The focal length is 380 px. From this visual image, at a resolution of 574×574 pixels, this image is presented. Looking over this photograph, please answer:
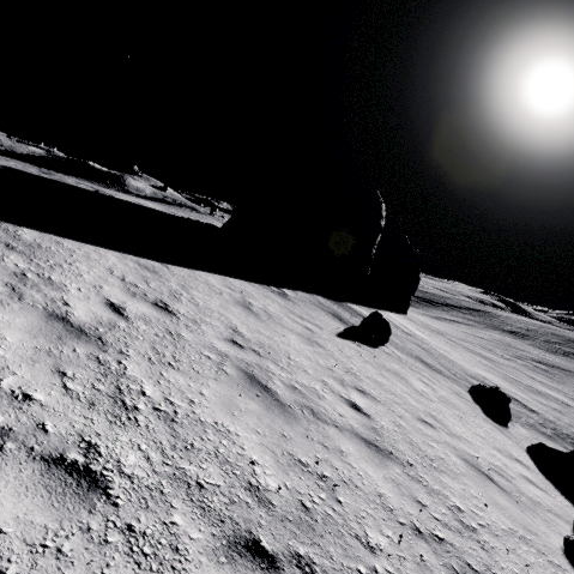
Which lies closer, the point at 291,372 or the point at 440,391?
the point at 291,372

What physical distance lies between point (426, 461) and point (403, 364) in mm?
6875

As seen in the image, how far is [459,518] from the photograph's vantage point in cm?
467

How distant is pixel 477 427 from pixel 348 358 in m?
3.70

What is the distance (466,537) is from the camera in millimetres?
4336

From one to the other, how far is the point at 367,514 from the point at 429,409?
557cm

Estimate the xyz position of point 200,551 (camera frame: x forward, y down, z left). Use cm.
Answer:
(253, 175, 57)

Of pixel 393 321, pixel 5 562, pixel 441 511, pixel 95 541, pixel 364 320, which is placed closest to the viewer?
pixel 5 562

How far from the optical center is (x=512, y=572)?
4.12m

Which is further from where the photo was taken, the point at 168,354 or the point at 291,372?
the point at 291,372

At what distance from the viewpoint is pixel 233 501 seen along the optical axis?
3.11m

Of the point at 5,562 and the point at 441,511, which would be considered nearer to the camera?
the point at 5,562

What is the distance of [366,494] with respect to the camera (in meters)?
4.18

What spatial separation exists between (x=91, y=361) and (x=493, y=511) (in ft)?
18.3

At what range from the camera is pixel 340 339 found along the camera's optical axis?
36.8 ft

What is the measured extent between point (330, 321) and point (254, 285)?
9.32ft

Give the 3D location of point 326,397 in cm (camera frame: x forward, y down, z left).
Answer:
(637, 185, -66)

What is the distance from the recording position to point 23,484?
2.36m

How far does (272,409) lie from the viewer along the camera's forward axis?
198 inches

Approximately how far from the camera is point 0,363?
328 cm

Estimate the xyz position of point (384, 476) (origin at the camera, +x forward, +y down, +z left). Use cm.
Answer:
(476, 235, -120)

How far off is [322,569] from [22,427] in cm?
245

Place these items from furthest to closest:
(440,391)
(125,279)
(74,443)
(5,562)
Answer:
(440,391) > (125,279) > (74,443) > (5,562)
